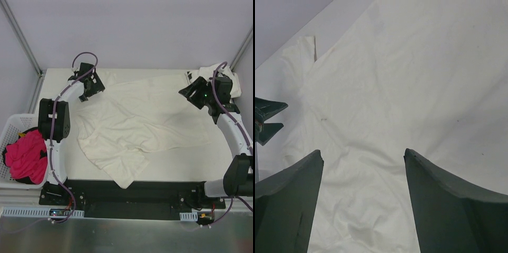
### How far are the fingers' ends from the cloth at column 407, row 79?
24.4 cm

